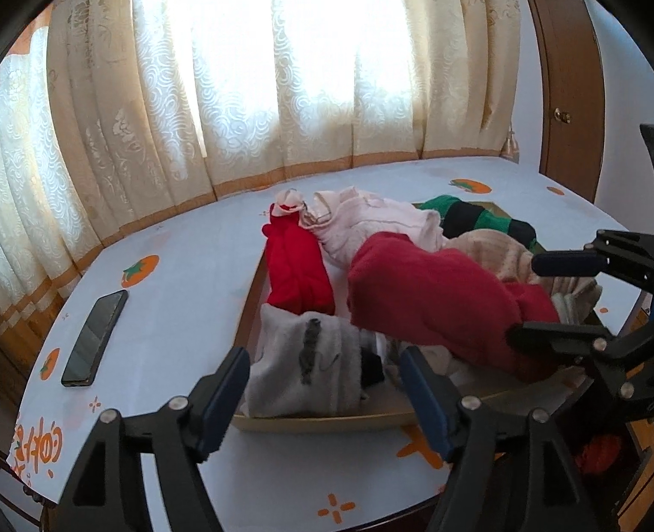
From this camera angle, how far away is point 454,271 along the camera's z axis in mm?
129

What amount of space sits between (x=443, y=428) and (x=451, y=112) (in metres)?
0.710

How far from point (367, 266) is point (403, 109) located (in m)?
0.553

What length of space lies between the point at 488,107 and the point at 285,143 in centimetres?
57.5

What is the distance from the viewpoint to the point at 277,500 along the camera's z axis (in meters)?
0.108

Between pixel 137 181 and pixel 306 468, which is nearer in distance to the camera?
pixel 306 468

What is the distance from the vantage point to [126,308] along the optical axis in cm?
28.3

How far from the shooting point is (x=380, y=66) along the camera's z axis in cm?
44.3

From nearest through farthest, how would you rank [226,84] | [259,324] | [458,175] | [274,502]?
[274,502]
[259,324]
[226,84]
[458,175]

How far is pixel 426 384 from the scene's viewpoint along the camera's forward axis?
0.259 feet

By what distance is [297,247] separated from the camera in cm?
22.8

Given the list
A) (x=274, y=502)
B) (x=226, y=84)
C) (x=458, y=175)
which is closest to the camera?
(x=274, y=502)

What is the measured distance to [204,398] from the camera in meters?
0.071

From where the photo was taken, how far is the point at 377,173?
0.541 metres

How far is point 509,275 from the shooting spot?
161 millimetres

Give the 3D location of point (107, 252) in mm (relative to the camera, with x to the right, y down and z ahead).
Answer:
(-530, -44, 470)

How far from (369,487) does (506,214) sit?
0.345 metres

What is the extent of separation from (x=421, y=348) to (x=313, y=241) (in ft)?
0.463

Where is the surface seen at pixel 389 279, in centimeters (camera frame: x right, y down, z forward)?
(3.3, 0.7, 13.5)

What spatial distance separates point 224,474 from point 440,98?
758mm

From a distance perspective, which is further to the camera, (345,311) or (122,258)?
(122,258)

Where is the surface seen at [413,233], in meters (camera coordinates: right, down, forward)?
(0.069, -0.026, 0.202)

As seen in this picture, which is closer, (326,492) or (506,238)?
(326,492)
